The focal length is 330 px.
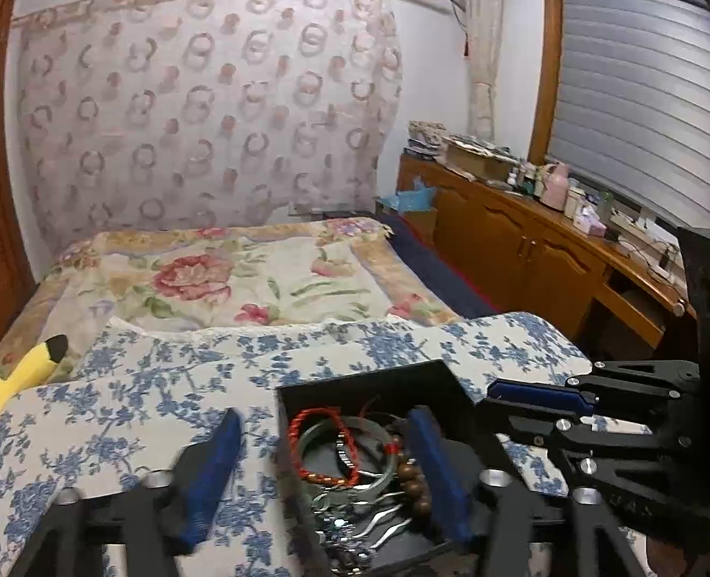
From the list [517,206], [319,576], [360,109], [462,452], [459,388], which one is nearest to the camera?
[462,452]

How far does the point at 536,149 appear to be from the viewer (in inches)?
64.41

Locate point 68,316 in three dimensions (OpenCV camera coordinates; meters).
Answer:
(-0.746, 0.047, 0.634)

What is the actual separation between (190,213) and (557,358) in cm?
195.1

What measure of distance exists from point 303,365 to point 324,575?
0.645ft

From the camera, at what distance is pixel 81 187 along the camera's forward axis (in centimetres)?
136.9

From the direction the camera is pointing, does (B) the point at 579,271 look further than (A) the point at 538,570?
Yes

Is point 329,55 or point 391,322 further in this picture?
point 329,55

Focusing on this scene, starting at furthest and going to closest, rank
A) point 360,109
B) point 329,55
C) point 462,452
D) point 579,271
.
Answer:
point 360,109 > point 329,55 > point 579,271 > point 462,452

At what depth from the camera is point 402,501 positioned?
0.184 m

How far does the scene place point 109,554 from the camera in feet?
0.377

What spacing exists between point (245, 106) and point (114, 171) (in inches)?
32.58

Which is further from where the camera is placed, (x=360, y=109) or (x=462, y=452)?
(x=360, y=109)

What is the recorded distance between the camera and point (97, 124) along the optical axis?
1.256m

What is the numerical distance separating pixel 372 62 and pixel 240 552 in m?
2.239

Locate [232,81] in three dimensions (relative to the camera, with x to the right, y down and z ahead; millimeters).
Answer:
(-637, -1178, 1510)

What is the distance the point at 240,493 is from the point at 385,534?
0.101 meters

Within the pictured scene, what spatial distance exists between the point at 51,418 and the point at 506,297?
5.495 feet

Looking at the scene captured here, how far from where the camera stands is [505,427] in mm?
140

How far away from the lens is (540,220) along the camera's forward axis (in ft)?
4.253

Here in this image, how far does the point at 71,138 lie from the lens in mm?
1203

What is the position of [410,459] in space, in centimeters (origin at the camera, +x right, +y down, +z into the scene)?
(4.0, 11.4, 20.3)

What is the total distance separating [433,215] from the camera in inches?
73.87
